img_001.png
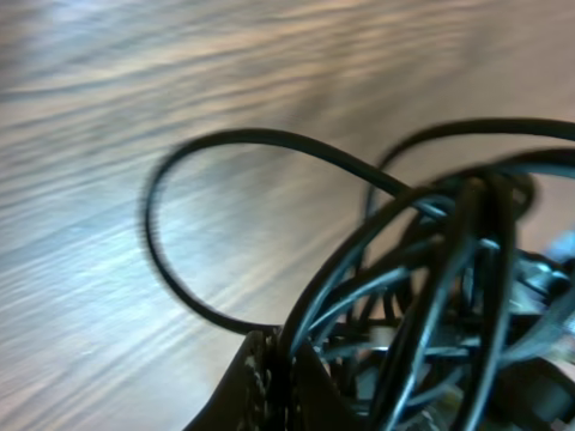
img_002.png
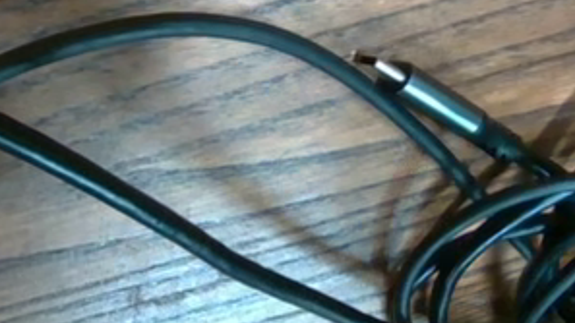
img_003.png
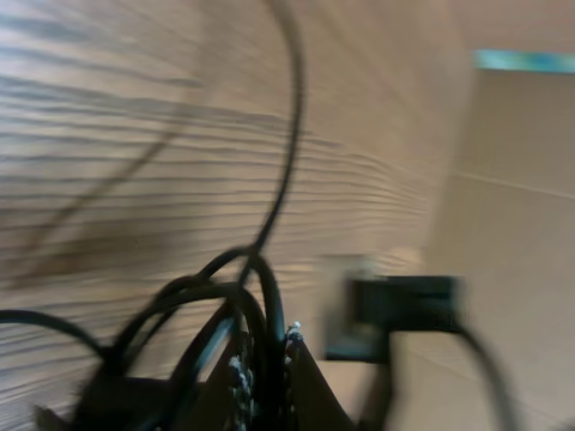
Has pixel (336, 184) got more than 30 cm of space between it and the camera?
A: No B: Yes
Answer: B
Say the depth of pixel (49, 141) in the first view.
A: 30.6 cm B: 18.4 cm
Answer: B
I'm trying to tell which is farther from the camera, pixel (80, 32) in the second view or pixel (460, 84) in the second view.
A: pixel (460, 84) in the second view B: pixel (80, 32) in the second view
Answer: A
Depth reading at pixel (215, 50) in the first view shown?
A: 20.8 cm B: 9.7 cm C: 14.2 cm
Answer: A
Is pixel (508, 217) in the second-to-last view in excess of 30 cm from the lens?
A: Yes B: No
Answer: B
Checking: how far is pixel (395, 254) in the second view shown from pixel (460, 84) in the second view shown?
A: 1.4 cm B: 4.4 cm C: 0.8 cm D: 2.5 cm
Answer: B
